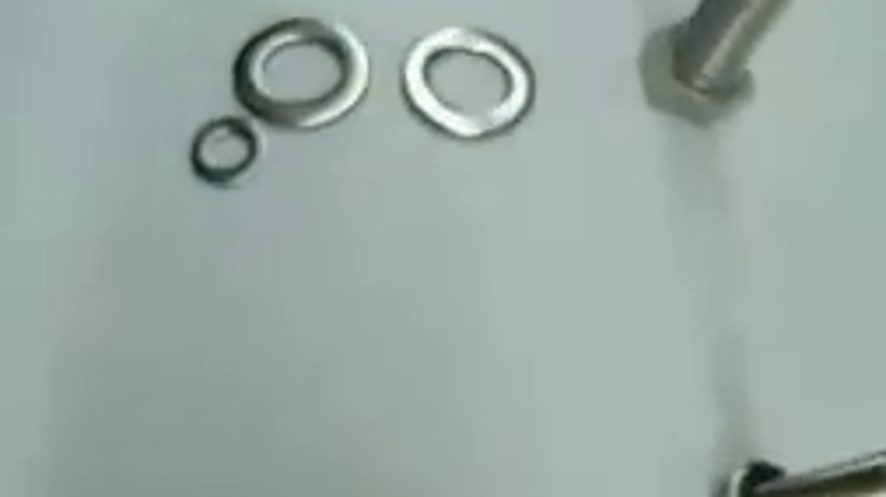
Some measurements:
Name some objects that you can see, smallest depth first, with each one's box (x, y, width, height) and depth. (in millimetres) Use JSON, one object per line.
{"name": "metal washer", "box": [235, 18, 136, 112], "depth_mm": 182}
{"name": "metal washer", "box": [403, 28, 133, 112], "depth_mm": 190}

